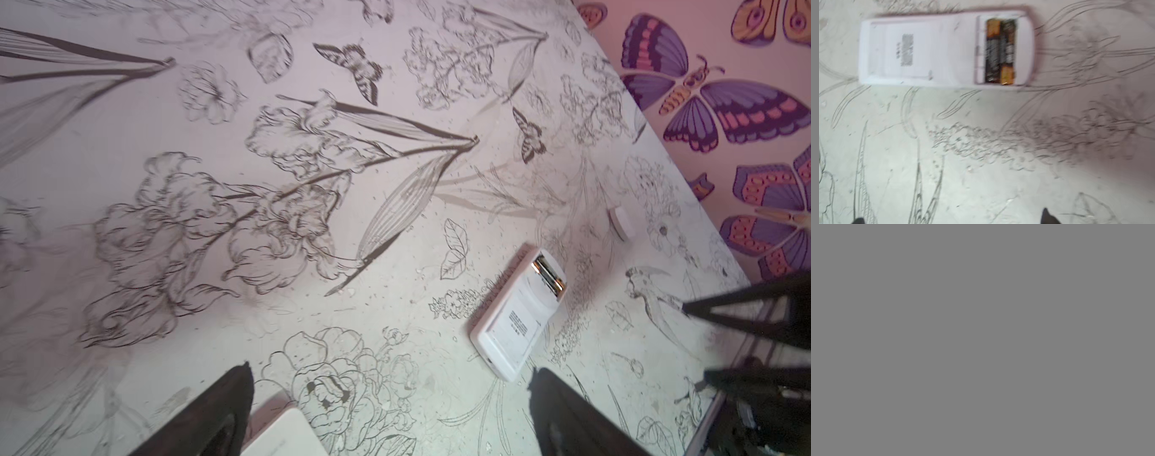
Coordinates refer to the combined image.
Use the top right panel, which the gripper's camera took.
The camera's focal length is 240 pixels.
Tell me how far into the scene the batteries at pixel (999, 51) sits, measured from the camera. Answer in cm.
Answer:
18.1 centimetres
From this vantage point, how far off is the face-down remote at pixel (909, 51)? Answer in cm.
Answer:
19.9 centimetres
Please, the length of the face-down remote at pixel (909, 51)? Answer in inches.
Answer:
5.7 inches
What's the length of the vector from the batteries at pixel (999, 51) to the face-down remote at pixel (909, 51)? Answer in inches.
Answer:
2.9 inches
